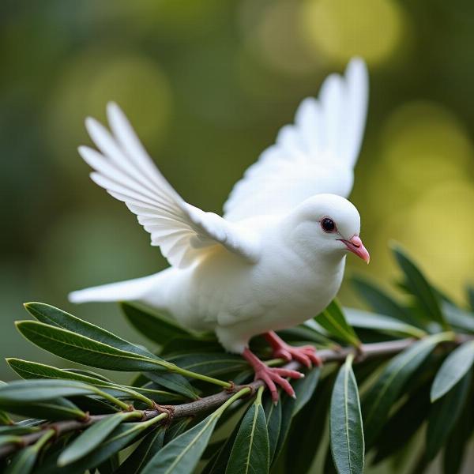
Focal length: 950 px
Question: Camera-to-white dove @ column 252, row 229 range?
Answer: Looking through the camera, the white dove @ column 252, row 229 is about 0.759 m away.

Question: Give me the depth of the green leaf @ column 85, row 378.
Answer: Seen from the camera, the green leaf @ column 85, row 378 lies at a depth of 0.619 m.

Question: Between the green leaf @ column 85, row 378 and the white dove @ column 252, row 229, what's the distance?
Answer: From the green leaf @ column 85, row 378 to the white dove @ column 252, row 229 it is 0.205 m.

